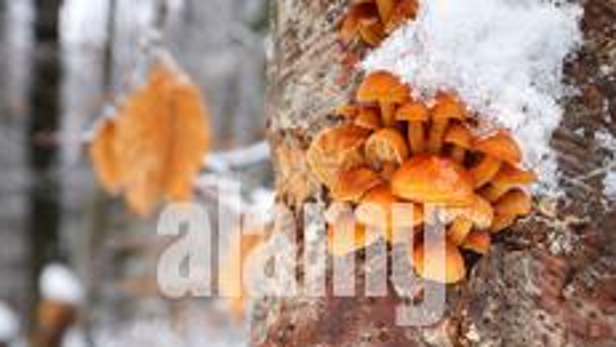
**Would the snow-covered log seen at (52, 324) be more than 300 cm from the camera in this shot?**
nope

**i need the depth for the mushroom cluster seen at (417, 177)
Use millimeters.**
402 mm

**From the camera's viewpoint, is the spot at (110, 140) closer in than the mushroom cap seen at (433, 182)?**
nope

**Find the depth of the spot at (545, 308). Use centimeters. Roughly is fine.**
46 cm

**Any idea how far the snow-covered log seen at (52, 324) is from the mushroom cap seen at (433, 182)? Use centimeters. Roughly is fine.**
205 cm

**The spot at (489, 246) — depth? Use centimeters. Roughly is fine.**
46 cm

